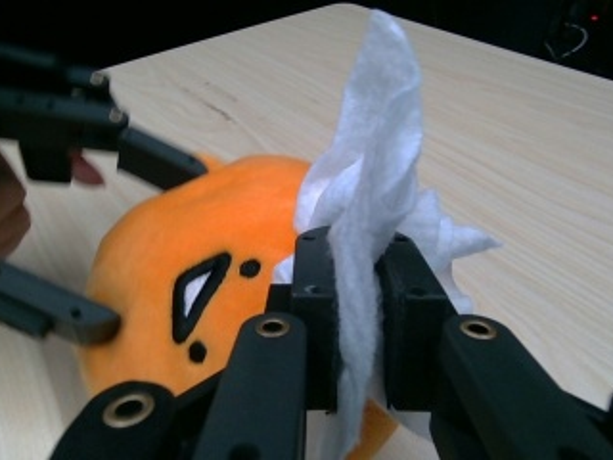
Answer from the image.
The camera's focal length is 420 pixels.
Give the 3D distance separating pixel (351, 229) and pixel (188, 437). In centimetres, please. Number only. 4.7
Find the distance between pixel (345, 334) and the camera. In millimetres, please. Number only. 79
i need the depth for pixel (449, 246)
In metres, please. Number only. 0.095
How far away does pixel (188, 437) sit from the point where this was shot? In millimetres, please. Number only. 59
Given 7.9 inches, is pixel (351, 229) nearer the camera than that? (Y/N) Y
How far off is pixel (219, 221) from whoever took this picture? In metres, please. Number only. 0.125
